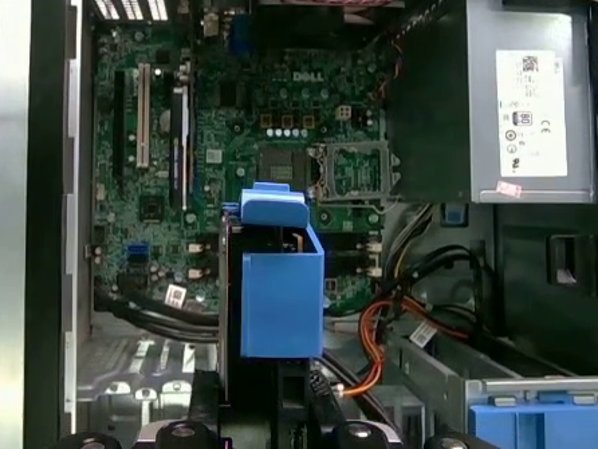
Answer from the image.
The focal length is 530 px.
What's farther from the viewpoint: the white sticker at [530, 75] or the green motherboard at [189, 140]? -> The green motherboard
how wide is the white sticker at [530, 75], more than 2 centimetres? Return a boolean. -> True
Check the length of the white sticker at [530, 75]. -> ~7.7 centimetres
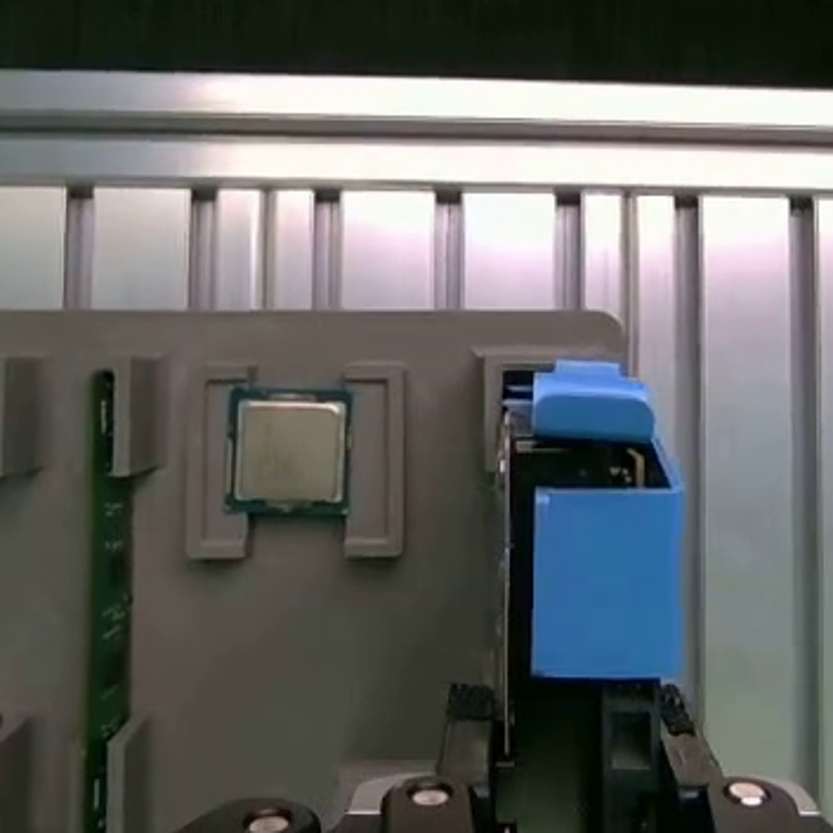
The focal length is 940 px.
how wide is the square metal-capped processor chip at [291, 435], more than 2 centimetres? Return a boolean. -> True
